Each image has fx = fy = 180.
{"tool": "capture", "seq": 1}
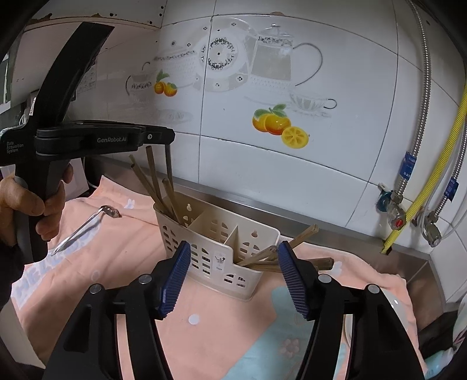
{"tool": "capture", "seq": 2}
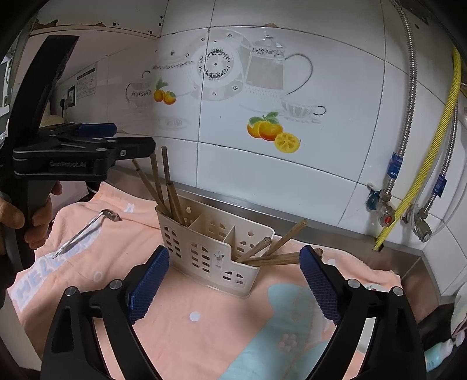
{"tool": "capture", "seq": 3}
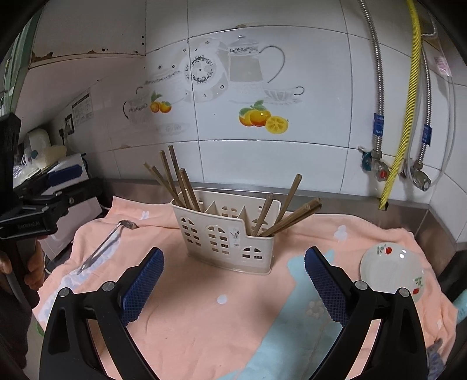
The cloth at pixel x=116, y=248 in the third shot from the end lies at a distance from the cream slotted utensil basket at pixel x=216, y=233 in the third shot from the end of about nine inches.
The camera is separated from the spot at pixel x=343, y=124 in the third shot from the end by nine inches.
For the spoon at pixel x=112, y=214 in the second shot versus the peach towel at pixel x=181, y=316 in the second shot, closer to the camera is the peach towel.
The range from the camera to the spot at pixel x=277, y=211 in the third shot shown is twelve inches.
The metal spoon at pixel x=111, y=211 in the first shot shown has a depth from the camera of sixteen inches.
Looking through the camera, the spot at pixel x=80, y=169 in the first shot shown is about seventeen inches away.
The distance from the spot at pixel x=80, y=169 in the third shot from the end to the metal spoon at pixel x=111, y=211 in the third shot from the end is nine inches.
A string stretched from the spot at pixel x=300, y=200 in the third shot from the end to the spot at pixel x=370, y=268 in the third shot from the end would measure nine inches.
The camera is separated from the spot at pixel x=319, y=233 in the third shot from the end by thirteen inches.
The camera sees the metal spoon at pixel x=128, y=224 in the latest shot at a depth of eighteen inches.
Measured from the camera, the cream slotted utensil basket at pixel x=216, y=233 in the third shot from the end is twelve inches away.
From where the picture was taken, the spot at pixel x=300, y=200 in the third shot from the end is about thirteen inches away.
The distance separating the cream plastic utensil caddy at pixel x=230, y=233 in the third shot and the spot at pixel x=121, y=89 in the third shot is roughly nineteen inches.
